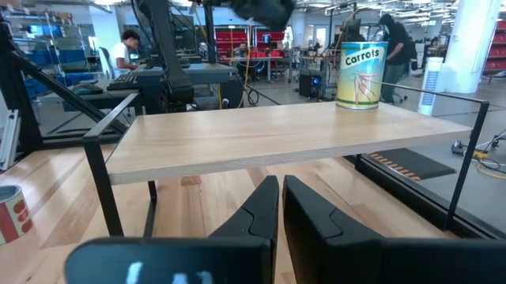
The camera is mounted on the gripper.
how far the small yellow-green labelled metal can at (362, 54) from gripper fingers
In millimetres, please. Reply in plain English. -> The straight-line distance between the gripper tips and the small yellow-green labelled metal can at (362, 54) is 354 millimetres.
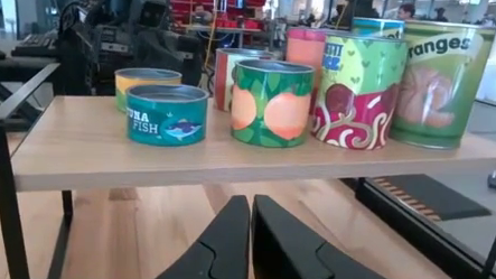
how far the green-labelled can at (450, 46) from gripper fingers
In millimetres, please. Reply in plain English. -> The straight-line distance between the gripper tips and the green-labelled can at (450, 46) is 269 millimetres.
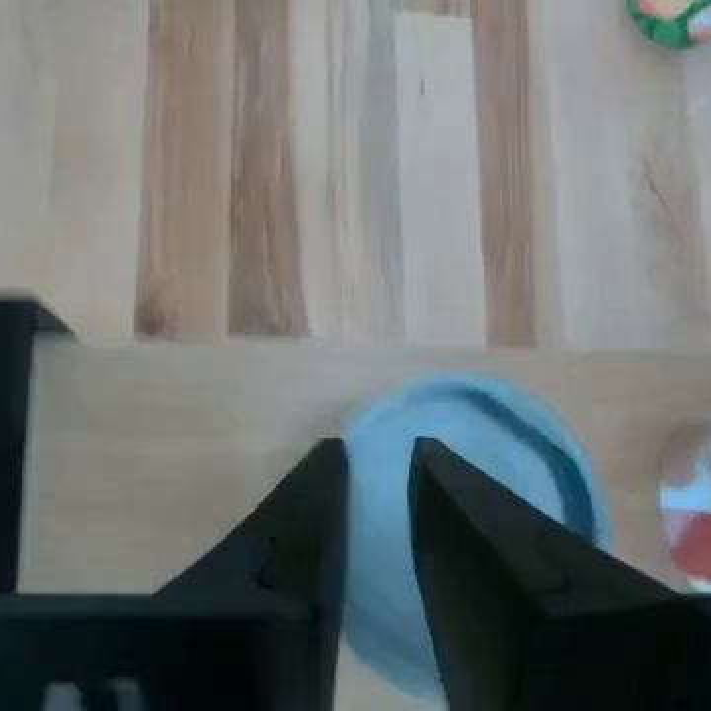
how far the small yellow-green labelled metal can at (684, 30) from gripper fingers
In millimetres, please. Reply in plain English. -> The straight-line distance between the gripper tips and the small yellow-green labelled metal can at (684, 30) is 384 millimetres.
